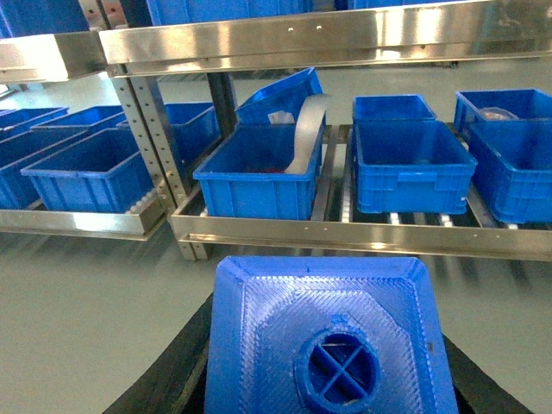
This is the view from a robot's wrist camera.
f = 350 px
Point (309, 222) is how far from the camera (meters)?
1.051 m.
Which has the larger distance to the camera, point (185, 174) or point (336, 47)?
Point (185, 174).
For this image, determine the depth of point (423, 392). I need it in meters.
0.069 m.
